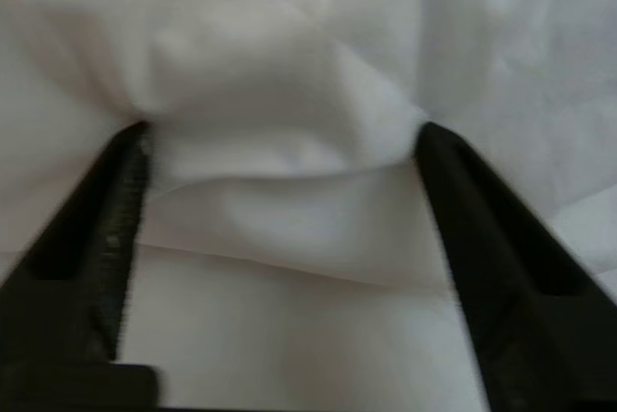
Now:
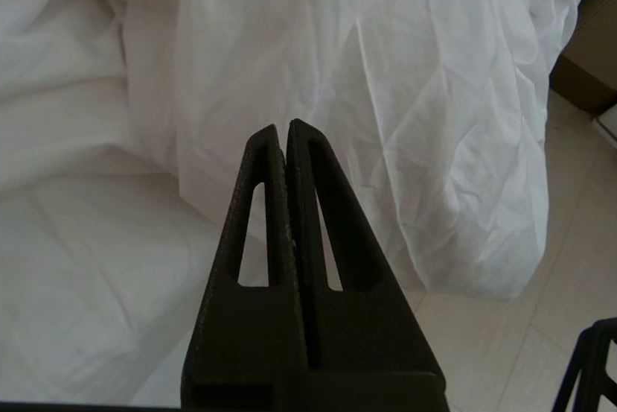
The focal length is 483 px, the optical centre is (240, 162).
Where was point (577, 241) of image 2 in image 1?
out of view
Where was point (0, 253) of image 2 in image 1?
out of view
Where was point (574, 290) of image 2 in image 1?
out of view
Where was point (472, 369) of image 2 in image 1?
out of view
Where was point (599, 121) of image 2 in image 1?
out of view
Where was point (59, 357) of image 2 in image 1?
out of view
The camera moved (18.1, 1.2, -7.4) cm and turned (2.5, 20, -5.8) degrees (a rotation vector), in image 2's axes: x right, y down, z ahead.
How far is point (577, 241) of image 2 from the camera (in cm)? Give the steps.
Match in image 1: out of view, so can't triangulate
Estimated depth ~ 108.7 cm
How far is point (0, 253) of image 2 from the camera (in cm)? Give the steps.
Match in image 1: out of view, so can't triangulate
Estimated depth ~ 23.5 cm
